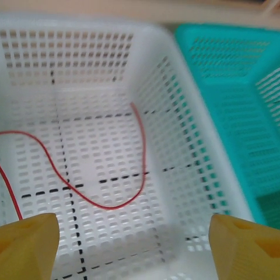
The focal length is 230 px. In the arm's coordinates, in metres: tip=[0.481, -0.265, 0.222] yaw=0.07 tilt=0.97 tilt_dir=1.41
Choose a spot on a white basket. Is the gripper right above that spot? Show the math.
White basket: at (178, 116)
Spot straight below the gripper: (77, 247)
Gap right in the image ~ 0.106 m
Gap up in the image ~ 0.154 m
Image right, in the arm's axes = (cos(yaw), sin(yaw)) = (cos(0.07), sin(0.07)) = (0.998, 0.070)
Image up, in the arm's axes = (-sin(yaw), cos(yaw)) = (-0.070, 0.998)
Move = gap right * image right + gap up * image up = 0.106 * (0.998, 0.070) + 0.154 * (-0.070, 0.998) = (0.095, 0.161) m
New position = tip + move = (0.481, -0.265) + (0.095, 0.161) = (0.576, -0.104) m
Length of the move = sqrt(0.095**2 + 0.161**2) = 0.187 m
Lined up (within 0.02 m)? 0.187 >= 0.02, so no
